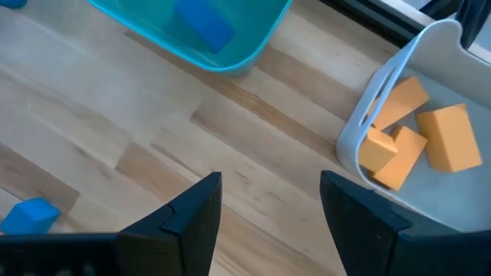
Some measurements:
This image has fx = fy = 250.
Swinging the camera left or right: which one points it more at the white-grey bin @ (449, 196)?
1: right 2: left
1
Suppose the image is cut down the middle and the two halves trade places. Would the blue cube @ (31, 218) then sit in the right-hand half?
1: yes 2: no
1
